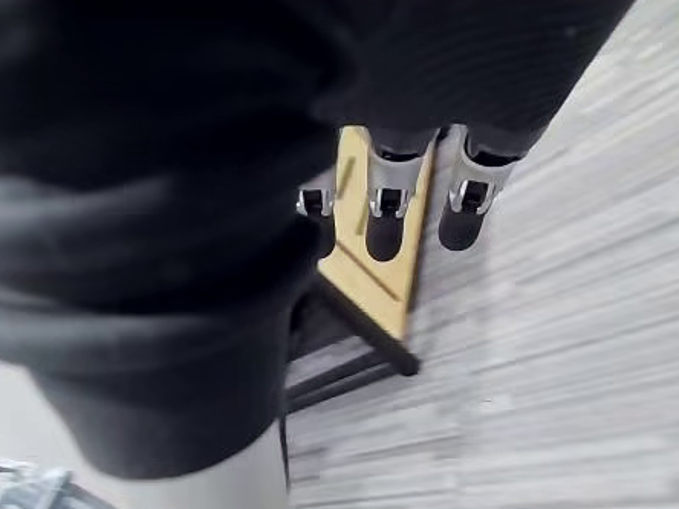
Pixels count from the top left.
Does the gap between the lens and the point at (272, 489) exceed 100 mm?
yes

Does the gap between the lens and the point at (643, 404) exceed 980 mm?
no

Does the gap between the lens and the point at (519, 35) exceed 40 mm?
yes

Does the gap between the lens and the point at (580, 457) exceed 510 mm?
yes

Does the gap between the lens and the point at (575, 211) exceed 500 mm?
yes

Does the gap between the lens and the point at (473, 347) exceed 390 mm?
yes

